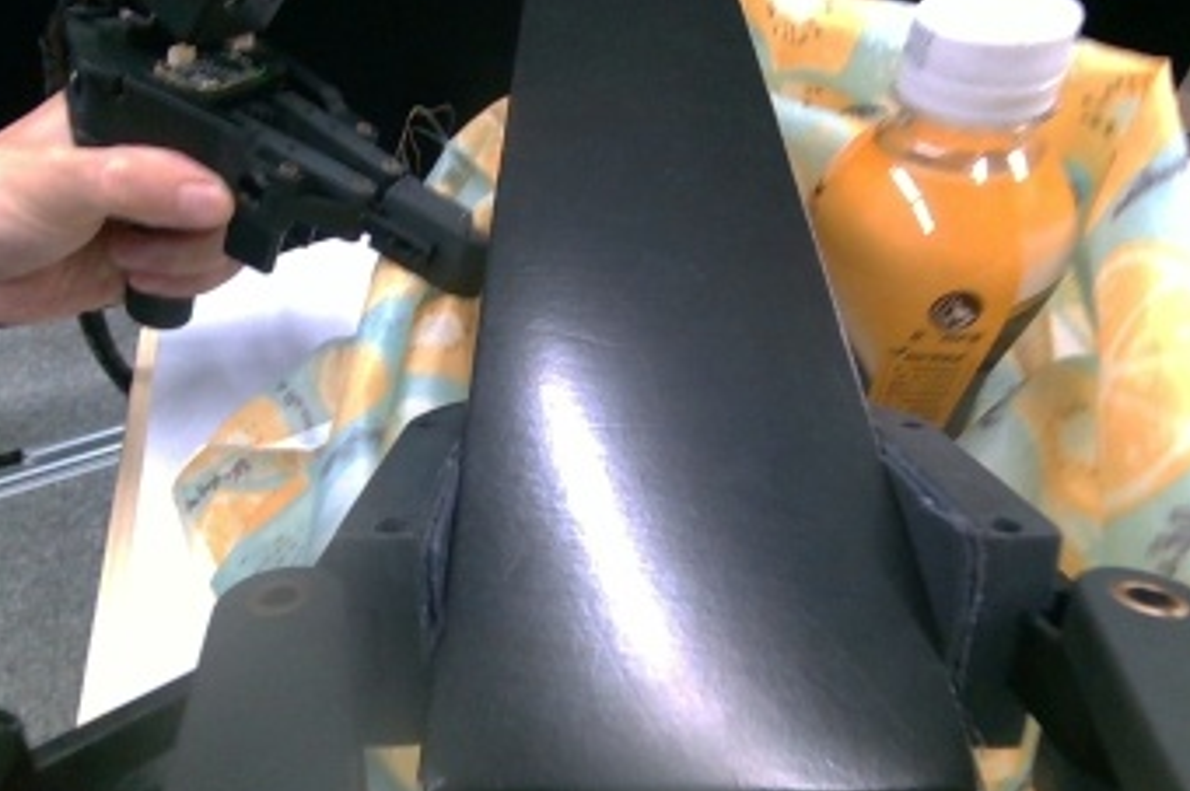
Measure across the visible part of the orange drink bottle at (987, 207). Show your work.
True span ~ 5.1 cm
Edge pixels: (861, 137), (1069, 253)
Span in the image = sqrt((1069 - 861)**2 + (253 - 137)**2) = 238 px
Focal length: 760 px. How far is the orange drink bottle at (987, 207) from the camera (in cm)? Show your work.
Depth = focal length * true span / span in the image = 760 * 5.1 / 238 = 16.3 cm
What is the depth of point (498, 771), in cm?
6.6
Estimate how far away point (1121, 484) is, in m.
0.134
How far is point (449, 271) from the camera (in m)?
0.244
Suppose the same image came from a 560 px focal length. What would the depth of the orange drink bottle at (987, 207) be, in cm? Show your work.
Depth = focal length * true span / span in the image = 560 * 5.1 / 238 = 12.0 cm
